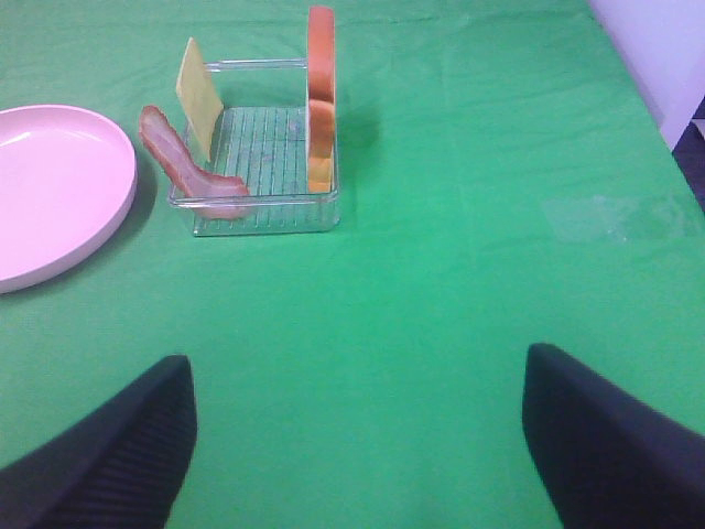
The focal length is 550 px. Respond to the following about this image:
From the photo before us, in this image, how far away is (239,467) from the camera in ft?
1.112

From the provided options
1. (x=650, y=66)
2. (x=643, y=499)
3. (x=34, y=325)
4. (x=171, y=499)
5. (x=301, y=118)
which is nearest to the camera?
(x=643, y=499)

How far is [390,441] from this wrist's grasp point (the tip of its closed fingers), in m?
0.246

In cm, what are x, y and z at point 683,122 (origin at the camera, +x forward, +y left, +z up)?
(60.6, -36.0, 13.3)

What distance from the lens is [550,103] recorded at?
0.567m

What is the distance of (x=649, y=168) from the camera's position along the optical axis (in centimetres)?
50.5

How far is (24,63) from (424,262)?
1.645ft

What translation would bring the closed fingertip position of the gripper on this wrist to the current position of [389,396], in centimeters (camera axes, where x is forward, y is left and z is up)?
(24.6, -2.4, -6.9)

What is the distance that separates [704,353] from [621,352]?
56mm

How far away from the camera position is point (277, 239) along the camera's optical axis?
45.4 cm

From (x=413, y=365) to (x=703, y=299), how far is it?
225 millimetres

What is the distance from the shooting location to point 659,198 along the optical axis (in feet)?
1.574

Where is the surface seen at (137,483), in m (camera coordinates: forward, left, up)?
(0.091, 0.035, -0.039)

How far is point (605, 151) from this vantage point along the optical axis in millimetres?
520

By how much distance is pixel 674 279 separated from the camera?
1.395 feet

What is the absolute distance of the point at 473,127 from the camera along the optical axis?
1.783 ft

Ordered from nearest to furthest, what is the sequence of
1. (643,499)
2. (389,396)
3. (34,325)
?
(643,499) < (389,396) < (34,325)

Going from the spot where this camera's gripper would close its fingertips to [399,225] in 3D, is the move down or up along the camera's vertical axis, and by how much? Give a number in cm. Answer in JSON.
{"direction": "up", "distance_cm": 4.8}

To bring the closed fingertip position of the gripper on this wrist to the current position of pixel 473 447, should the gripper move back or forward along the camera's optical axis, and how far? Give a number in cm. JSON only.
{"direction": "forward", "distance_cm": 22.4}

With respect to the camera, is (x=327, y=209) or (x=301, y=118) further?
(x=301, y=118)

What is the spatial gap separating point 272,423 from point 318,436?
31 mm

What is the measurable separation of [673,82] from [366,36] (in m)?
0.333

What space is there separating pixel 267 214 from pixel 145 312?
0.119 metres

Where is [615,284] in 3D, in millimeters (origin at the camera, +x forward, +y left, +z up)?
(423, -200, -30)

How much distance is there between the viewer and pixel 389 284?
0.423 m

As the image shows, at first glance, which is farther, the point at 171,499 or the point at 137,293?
the point at 137,293
